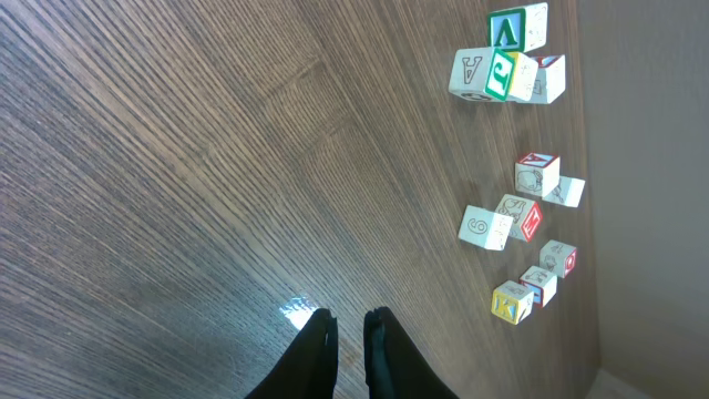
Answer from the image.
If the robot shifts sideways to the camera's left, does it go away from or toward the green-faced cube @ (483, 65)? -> away from
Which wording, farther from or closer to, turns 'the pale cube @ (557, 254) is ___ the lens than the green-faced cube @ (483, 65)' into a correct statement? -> farther from
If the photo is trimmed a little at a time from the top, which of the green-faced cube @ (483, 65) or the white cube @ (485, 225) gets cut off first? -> the green-faced cube
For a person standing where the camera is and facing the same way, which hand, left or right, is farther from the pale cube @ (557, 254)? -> left
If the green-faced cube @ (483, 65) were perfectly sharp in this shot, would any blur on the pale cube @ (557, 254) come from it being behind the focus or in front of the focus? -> behind the focus
